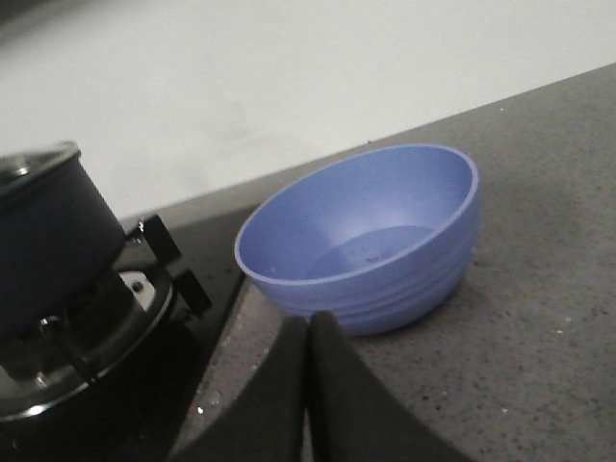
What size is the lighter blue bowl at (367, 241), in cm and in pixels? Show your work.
Real span ≈ 11.9 cm
Edge pixels: (258, 285), (477, 203)
Span in pixels = √((477 - 258)² + (285 - 203)²) = 234 px
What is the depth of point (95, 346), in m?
0.360
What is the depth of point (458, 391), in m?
0.231
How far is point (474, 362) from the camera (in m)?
0.242
